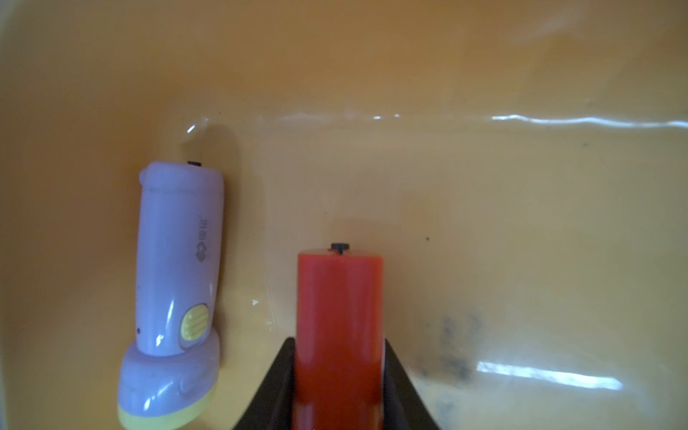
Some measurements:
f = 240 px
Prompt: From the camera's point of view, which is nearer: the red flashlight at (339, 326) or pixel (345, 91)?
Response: the red flashlight at (339, 326)

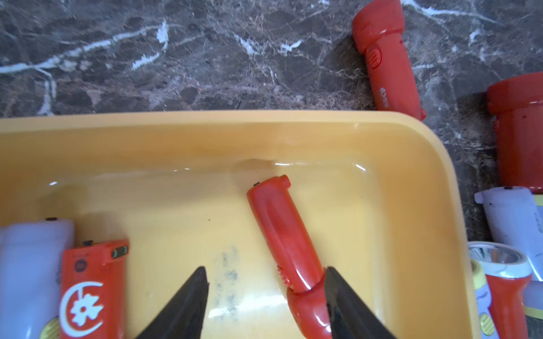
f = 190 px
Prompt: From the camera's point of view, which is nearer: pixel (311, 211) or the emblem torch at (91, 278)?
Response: the emblem torch at (91, 278)

